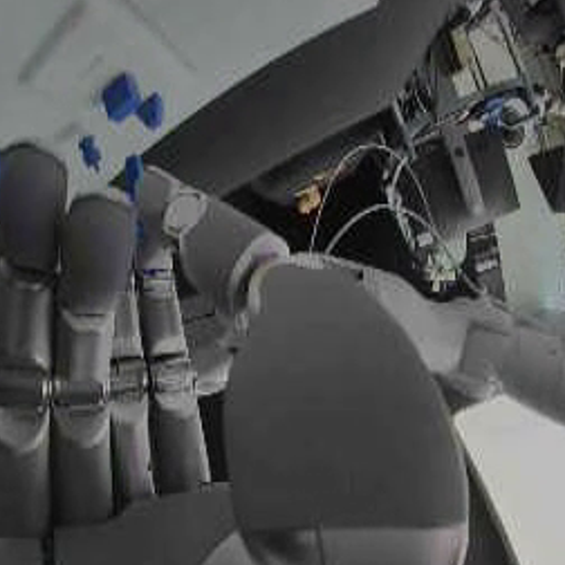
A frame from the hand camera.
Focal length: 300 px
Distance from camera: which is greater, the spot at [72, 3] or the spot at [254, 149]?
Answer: The spot at [254, 149]
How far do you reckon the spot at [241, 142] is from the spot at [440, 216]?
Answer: 108.7 cm
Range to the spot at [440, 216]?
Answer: 122.9 cm
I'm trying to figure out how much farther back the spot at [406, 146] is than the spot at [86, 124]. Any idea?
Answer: 97.9 cm
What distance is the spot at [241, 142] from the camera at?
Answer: 43.4 cm
